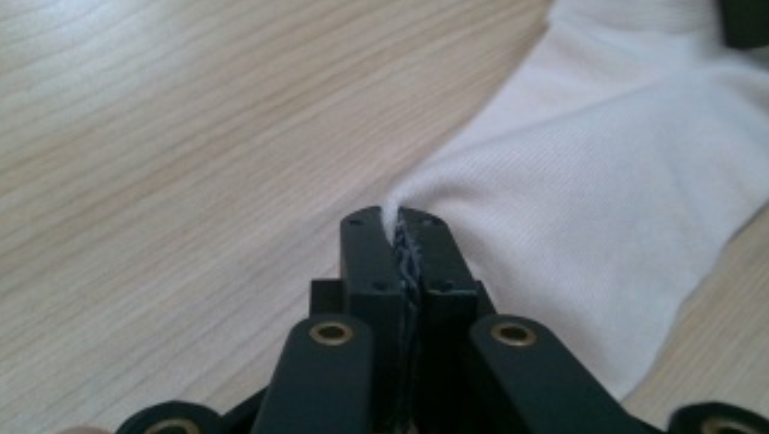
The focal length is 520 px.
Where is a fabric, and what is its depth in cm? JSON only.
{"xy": [607, 161], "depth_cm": 12.8}
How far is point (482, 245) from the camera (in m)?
0.111
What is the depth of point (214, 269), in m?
0.118
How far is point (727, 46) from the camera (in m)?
0.168
